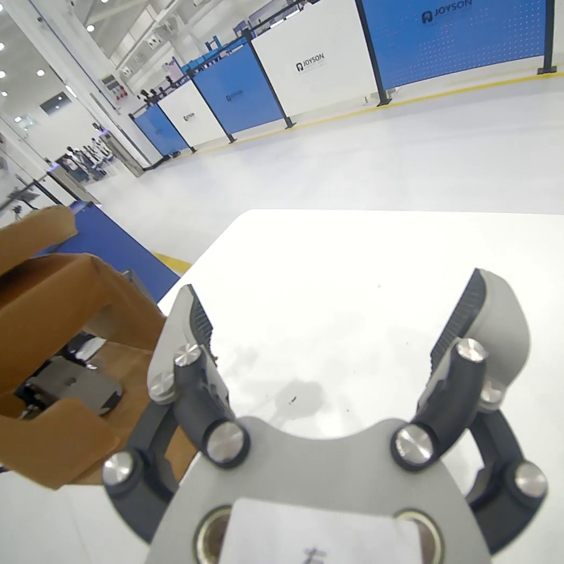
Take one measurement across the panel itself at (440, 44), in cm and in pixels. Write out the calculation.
Physical size ≈ 145.1 cm
Endpoints: (373, 44), (543, 44)
Apparent size = 543 - 373 = 170 px
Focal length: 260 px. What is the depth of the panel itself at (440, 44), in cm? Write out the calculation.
Depth = focal length · physical size / apparent size = 260 · 145.1 / 170 = 221.9 cm
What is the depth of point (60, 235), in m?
0.10
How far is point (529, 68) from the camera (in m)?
2.09
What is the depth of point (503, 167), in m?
1.47
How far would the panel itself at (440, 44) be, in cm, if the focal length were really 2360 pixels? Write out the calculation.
Depth = focal length · physical size / apparent size = 2360 · 145.1 / 170 = 2014.3 cm
